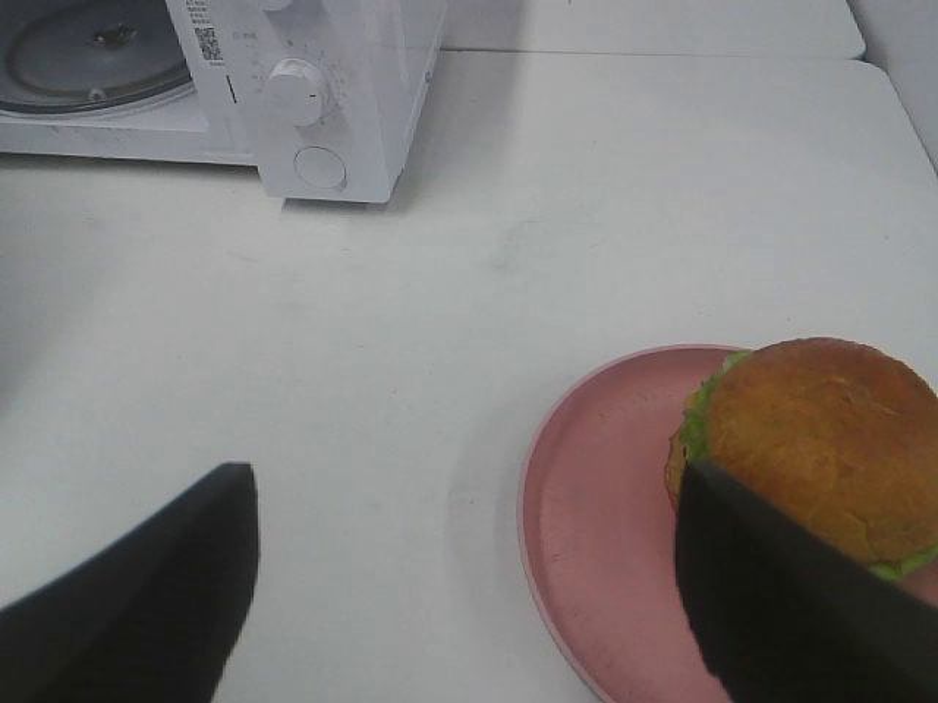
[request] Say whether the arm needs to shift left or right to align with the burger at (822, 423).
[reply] Right.
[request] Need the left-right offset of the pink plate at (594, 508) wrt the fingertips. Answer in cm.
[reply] Right by 6.9 cm.
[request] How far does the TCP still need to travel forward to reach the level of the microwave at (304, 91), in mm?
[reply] 368 mm.
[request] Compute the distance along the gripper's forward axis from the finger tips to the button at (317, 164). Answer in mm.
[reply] 415 mm.
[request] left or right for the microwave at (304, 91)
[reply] Left.
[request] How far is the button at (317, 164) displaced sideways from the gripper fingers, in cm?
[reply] Left by 9.7 cm.
